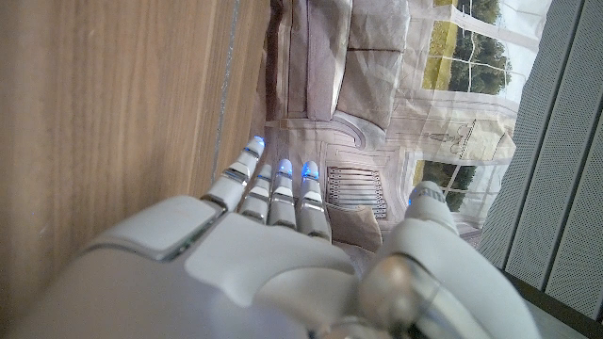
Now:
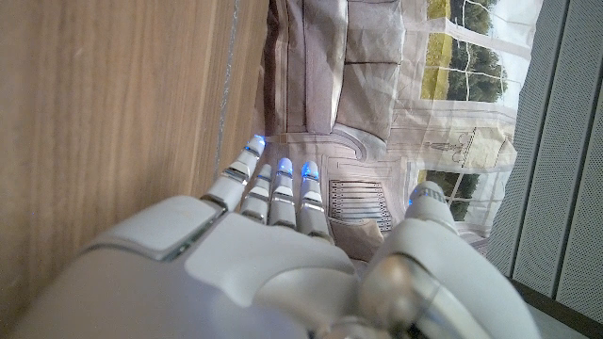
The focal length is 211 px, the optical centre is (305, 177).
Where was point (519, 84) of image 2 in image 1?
[523, 77]
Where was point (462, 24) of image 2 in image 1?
[469, 12]
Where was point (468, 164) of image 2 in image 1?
[466, 156]
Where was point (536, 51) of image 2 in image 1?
[546, 44]
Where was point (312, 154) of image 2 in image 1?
[311, 140]
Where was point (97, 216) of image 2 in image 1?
[108, 182]
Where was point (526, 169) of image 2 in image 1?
[527, 165]
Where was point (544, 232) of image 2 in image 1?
[539, 227]
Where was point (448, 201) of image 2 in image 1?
[445, 193]
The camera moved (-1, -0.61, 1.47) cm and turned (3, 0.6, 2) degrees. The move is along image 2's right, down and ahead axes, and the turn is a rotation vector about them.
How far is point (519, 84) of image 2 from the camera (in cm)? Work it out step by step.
Same point in image 1: (523, 77)
Lens distortion: small, but non-square pixels can throw off triangulation
Estimated depth ≈ 62.1 cm
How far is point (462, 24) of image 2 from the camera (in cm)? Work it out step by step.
Same point in image 1: (469, 12)
Lens distortion: small, but non-square pixels can throw off triangulation
Estimated depth ≈ 56.6 cm
